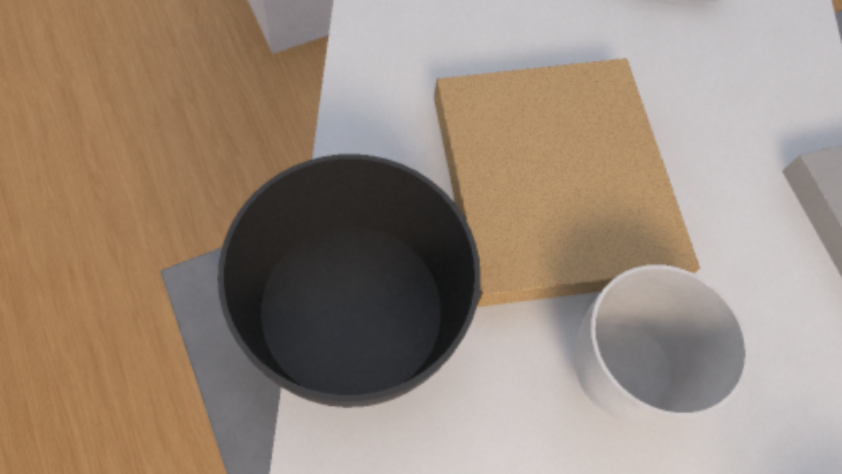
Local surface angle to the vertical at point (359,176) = 6 degrees
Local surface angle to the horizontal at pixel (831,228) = 89 degrees
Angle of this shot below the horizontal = 66 degrees
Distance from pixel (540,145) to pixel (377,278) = 16.1 centimetres
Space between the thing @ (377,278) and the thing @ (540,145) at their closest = 1.7 centimetres
